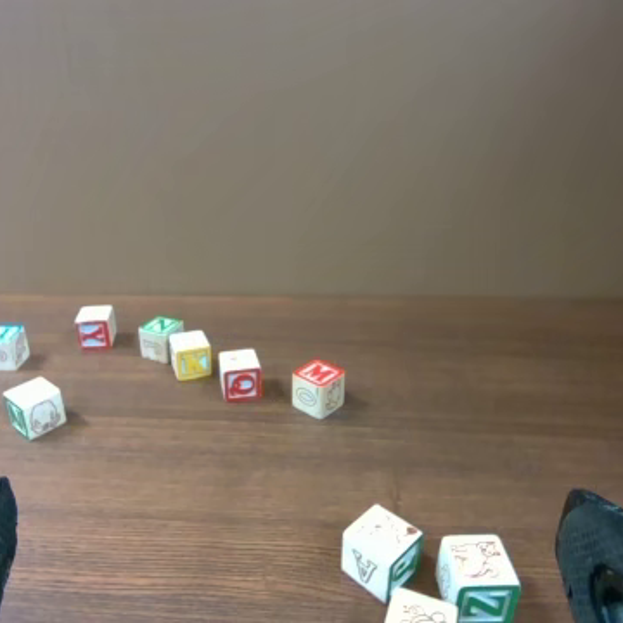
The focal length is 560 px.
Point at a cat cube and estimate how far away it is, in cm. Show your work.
Location: (383, 539)
Endpoints: (348, 526), (413, 575)
Size in pixels = sqrt((413 - 348)^2 + (575 - 526)^2) = 81 px
True size ≈ 4.2 cm
Distance from the camera = focal length * true size / size in pixels = 560 * 4.2 / 81 = 29.0 cm
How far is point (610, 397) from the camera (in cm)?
45.7
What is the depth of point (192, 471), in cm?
38.0
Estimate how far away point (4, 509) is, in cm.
9.2
